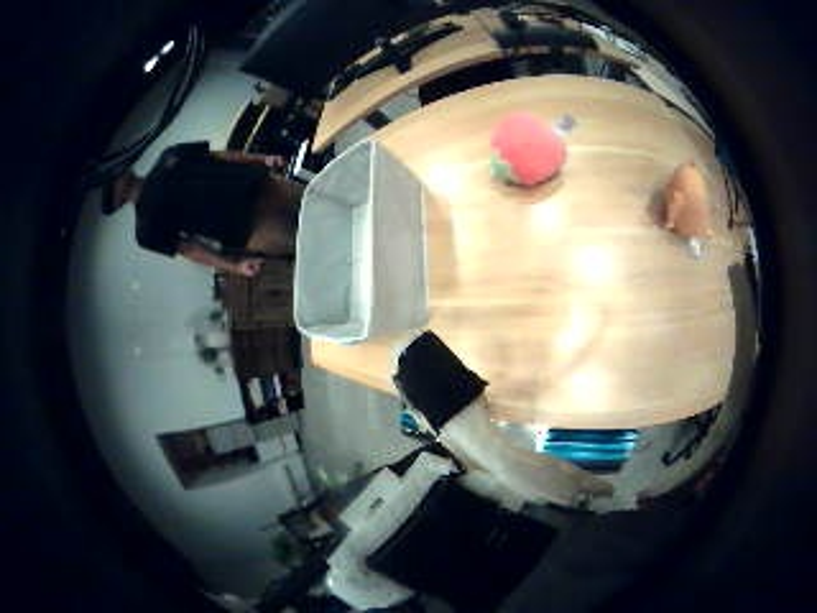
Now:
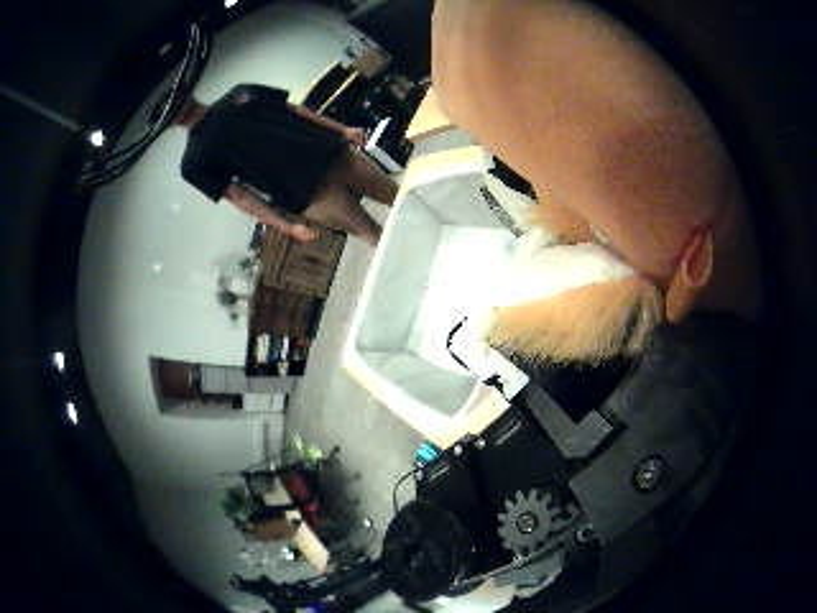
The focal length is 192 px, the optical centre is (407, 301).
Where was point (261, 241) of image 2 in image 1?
[223, 291]
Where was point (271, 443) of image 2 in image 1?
[299, 483]
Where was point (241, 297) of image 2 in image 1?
[220, 350]
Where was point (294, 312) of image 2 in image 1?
[275, 349]
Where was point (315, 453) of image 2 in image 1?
[341, 478]
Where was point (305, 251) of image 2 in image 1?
[265, 287]
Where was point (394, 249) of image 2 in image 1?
[309, 237]
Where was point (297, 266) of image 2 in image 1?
[263, 304]
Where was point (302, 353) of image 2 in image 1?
[296, 387]
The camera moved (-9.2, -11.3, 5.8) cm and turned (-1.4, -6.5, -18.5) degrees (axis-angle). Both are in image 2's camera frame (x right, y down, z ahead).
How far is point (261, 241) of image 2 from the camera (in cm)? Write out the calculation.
Match in image 1: (223, 291)
Lens distortion: too large to triangulate
Depth ≈ 171.4 cm
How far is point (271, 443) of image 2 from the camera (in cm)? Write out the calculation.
Match in image 1: (299, 483)
Lens distortion: too large to triangulate
Depth ≈ 246.0 cm
